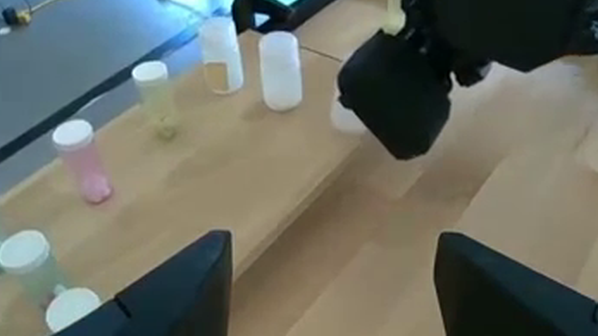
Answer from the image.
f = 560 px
the pink bottle lateral displacement from the fingertips - Left: 15.4 cm.
the white cap located at (x=26, y=248) lateral displacement from the fingertips - Left: 15.3 cm.
gripper approach distance the white cap located at (x=26, y=248) - 17.8 cm.
the pink bottle along-axis distance ahead of gripper - 26.7 cm.
